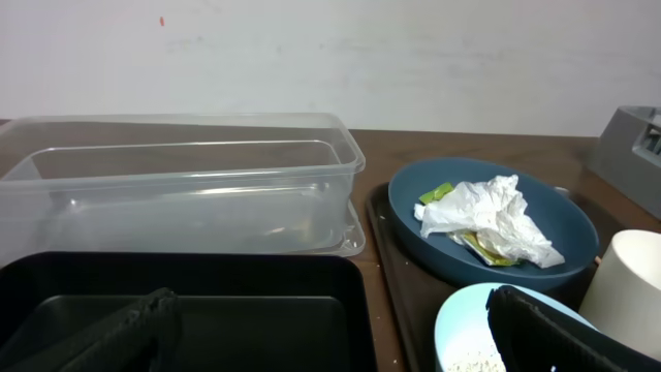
Which way, left or right, should you tell someone standing in front of the camera and facing it to turn so the blue plate at (563, 222) is straight ahead? Answer: left
Suppose the picture is shown in a mirror. Does the blue plate at (563, 222) then appear on the right? Answer: no
